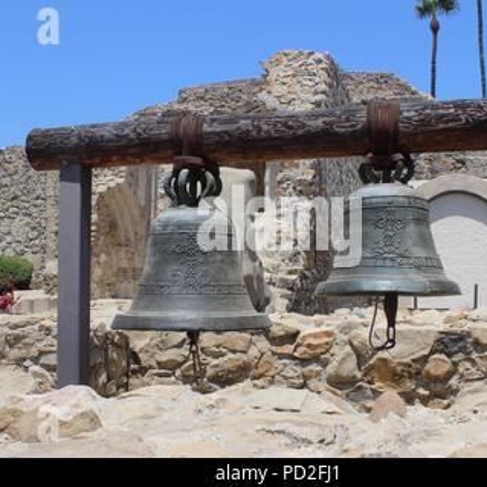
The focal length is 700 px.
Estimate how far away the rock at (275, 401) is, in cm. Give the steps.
Edge pixels: (250, 398), (306, 400)
Actual size ≈ 27.1 cm
Size in pixels = √((306 − 250)² + (400 − 398)²) = 56 px
Distance = focal length × actual size ÷ size in pixels = 700 × 27.1 ÷ 56 = 338.8 cm
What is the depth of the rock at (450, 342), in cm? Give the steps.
Edge pixels: (431, 347), (472, 347)
Actual size ≈ 30.2 cm
Size in pixels = 472 − 431 = 41 px
Distance = focal length × actual size ÷ size in pixels = 700 × 30.2 ÷ 41 = 515.6 cm
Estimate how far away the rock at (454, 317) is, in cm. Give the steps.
Edge pixels: (443, 319), (467, 316)
Actual size ≈ 21.2 cm
Size in pixels = √((467 − 443)² + (319 − 316)²) = 24 px
Distance = focal length × actual size ÷ size in pixels = 700 × 21.2 ÷ 24 = 618.3 cm
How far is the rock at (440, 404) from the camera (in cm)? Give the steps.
Edge pixels: (427, 403), (451, 405)
Actual size ≈ 17.8 cm
Size in pixels = √((451 − 427)² + (405 − 403)²) = 24 px
Distance = focal length × actual size ÷ size in pixels = 700 × 17.8 ÷ 24 = 519.2 cm
